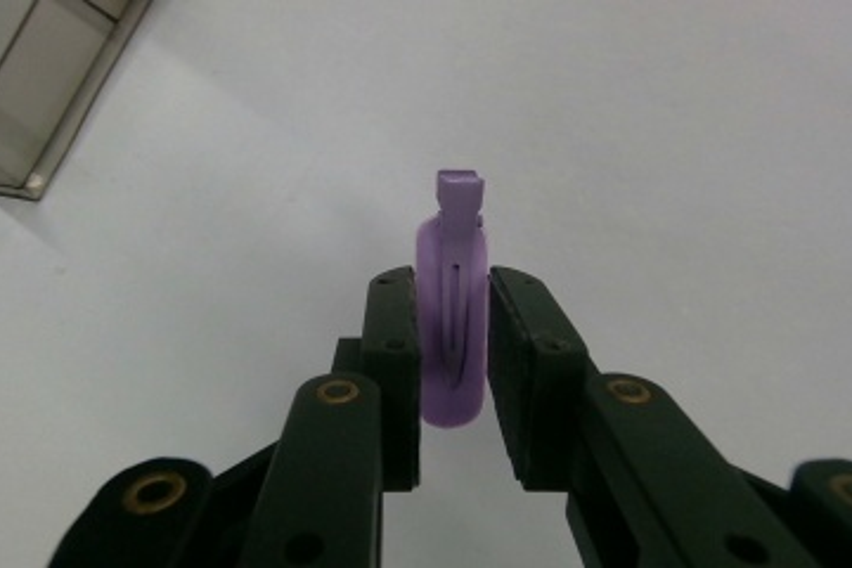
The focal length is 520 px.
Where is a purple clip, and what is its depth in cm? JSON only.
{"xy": [450, 254], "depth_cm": 9.4}
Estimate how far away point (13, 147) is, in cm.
15.9
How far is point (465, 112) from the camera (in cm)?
15.7
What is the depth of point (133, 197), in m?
0.168
